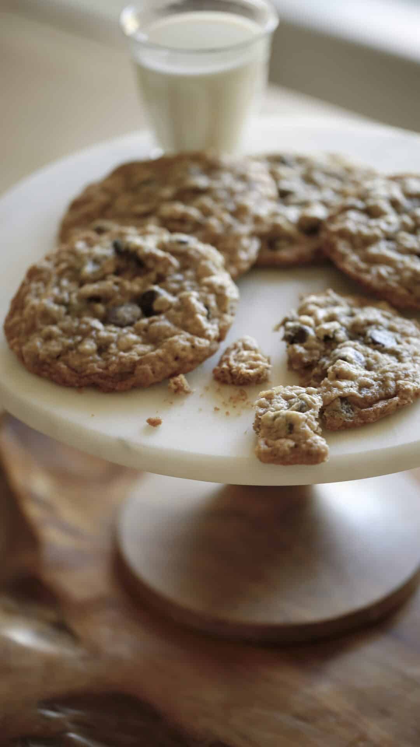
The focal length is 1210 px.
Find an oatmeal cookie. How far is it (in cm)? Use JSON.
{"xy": [121, 308], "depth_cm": 51.5}
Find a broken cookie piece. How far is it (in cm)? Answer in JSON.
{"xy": [365, 393], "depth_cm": 47.8}
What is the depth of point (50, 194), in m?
0.614
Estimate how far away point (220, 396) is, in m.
0.497
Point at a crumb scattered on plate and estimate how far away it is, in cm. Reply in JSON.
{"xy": [243, 364], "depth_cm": 50.1}
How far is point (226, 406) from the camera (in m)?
0.492
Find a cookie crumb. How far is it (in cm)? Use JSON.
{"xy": [289, 426], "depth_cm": 46.8}
